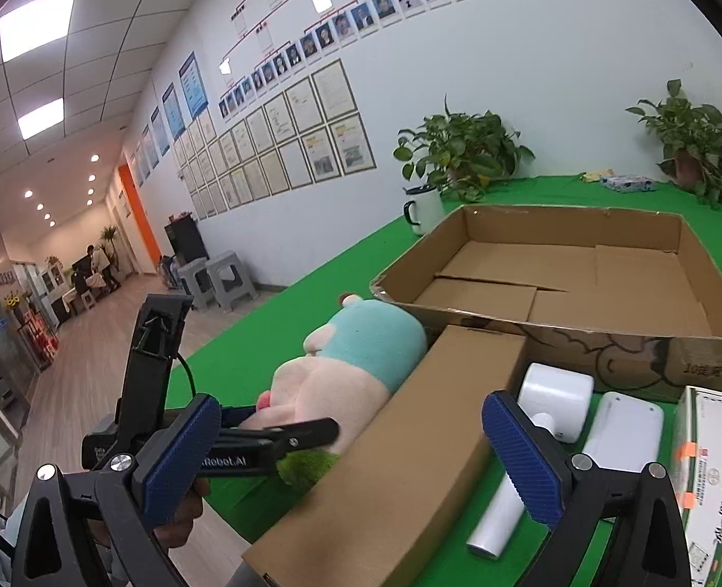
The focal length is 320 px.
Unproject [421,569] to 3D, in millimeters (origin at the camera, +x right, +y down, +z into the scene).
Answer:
(48, 206, 167)

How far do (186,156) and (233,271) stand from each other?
1.99m

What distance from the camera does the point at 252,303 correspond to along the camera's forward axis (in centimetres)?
374.4

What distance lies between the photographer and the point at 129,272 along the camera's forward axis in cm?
726.0

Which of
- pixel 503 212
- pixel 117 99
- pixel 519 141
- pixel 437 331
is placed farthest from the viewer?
pixel 117 99

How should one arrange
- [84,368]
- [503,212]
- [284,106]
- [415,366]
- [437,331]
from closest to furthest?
1. [415,366]
2. [437,331]
3. [503,212]
4. [284,106]
5. [84,368]

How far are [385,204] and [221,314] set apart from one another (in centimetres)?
260.7

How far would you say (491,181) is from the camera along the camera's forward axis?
1.34 m

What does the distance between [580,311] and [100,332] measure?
6.62 m

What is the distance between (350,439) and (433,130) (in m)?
1.53

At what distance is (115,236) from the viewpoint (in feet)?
22.78

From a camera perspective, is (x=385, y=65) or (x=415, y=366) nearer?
(x=415, y=366)

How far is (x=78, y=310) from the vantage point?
20.354 ft

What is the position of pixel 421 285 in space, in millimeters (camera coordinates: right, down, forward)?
(106, -14, 548)

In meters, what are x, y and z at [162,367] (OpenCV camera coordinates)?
(-0.130, 0.048, 0.175)

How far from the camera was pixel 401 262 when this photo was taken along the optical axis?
19.91 inches

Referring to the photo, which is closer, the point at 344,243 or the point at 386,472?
the point at 386,472

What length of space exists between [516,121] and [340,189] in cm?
145.8

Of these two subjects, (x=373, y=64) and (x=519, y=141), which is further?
(x=373, y=64)

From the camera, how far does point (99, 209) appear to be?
667.6 centimetres

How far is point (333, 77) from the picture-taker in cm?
190.0

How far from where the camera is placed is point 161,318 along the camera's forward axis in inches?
7.20

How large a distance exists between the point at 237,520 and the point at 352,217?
7.651ft
